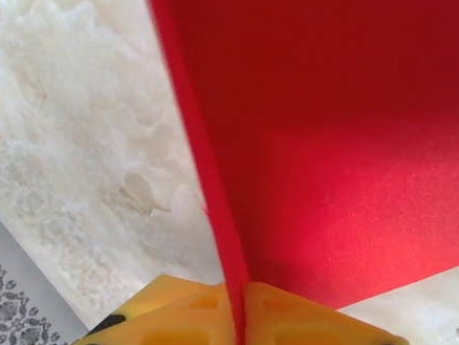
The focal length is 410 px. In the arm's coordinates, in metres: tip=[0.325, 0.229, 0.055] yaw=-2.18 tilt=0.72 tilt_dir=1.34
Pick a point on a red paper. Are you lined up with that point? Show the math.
Red paper: pixel (339, 24)
Spot straight below the gripper: (325, 205)
Error right in the picture ≈ -0.005 m, after correcting for the viewing angle (in raw pixels, the point is right of the landing spot)
Error up in the picture ≈ 0.051 m
Picture right, in the arm's axes = (cos(yaw), sin(yaw)) = (cos(-2.18), sin(-2.18)) = (-0.572, -0.820)
Picture up, in the arm's axes = (-sin(yaw), cos(yaw)) = (0.820, -0.572)
Move = error right × picture right + error up × picture up = -0.005 × (-0.572, -0.820) + 0.051 × (0.820, -0.572) = (0.045, -0.025) m
New position = tip + move = (0.325, 0.229) + (0.045, -0.025) = (0.370, 0.204) m
Length of the move = √(0.045² + (-0.025)²) = 0.051 m
Lined up (within 0.02 m)? 0.051 ≥ 0.02, so no
